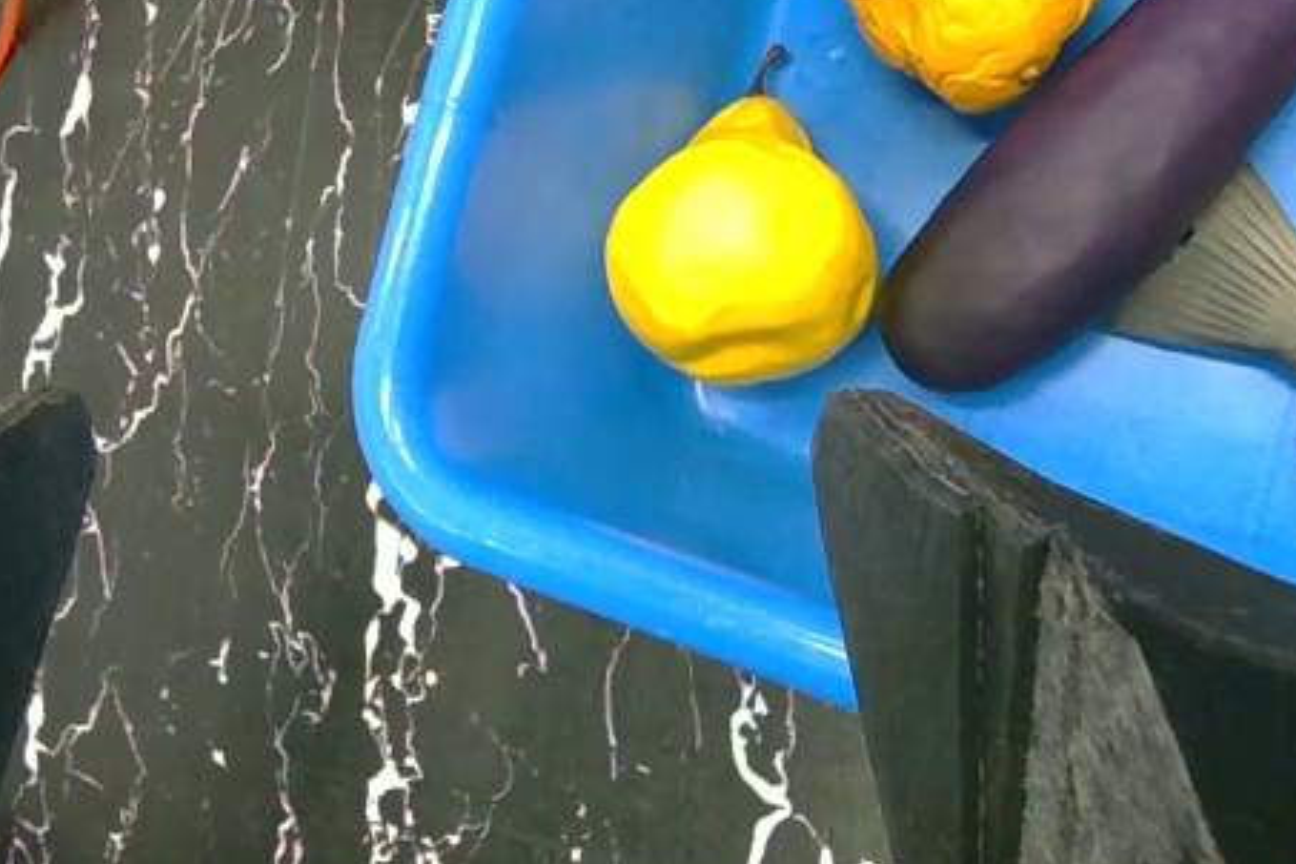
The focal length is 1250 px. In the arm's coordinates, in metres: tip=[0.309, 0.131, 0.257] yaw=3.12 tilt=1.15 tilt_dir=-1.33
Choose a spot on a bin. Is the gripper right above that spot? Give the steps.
Bin: pixel (533, 141)
Going straight down, the gripper lands at: (890, 471)
Error right in the image ≈ -0.063 m
Error up in the image ≈ 0.081 m
Image right, in the arm's axes = (cos(yaw), sin(yaw)) = (cos(3.12), sin(3.12)) = (-1.000, 0.022)
Image up, in the arm's axes = (-sin(yaw), cos(yaw)) = (-0.022, -1.000)
Move = error right · image right + error up · image up = -0.063 · (-1.000, 0.022) + 0.081 · (-0.022, -1.000) = (0.061, -0.082) m
New position = tip + move = (0.309, 0.131) + (0.061, -0.082) = (0.370, 0.049) m
Length of the move = √(0.061² + (-0.082)²) = 0.102 m
Lined up (within 0.02 m)? 0.102 ≥ 0.02, so no
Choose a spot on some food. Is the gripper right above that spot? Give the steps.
Food: pixel (1160, 115)
Going straight down, the gripper lands at: (890, 471)
Error right in the image ≈ 0.078 m
Error up in the image ≈ 0.080 m
Image right, in the arm's axes = (cos(yaw), sin(yaw)) = (cos(3.12), sin(3.12)) = (-1.000, 0.022)
Image up, in the arm's axes = (-sin(yaw), cos(yaw)) = (-0.022, -1.000)
Move = error right · image right + error up · image up = 0.078 · (-1.000, 0.022) + 0.080 · (-0.022, -1.000) = (-0.080, -0.078) m
New position = tip + move = (0.309, 0.131) + (-0.080, -0.078) = (0.229, 0.053) m
Length of the move = √((-0.080)² + (-0.078)²) = 0.112 m
Lined up (within 0.02 m)? 0.112 ≥ 0.02, so no
